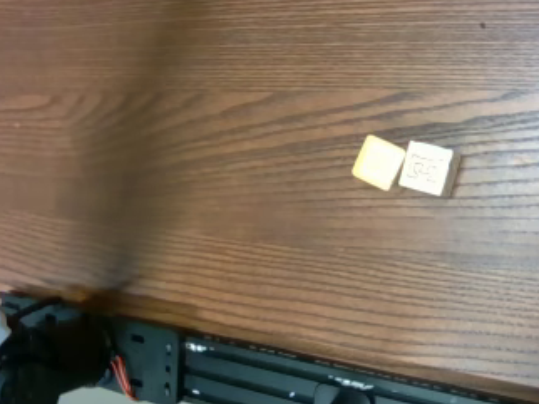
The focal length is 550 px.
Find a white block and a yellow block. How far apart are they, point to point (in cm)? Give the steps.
White block: pixel (429, 171), depth ≈ 35.4 cm
Yellow block: pixel (380, 160), depth ≈ 36.8 cm
Gap across the image ≈ 3.2 cm
Depth gap = 36.8 - 35.4 = 1.4 cm
Straight-line distance = √(gap across the image² + depth gap²) = √(3.2² + 1.4²) = 3.5 cm
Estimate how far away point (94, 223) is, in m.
0.528
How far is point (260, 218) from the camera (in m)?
0.448
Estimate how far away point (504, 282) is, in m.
0.369
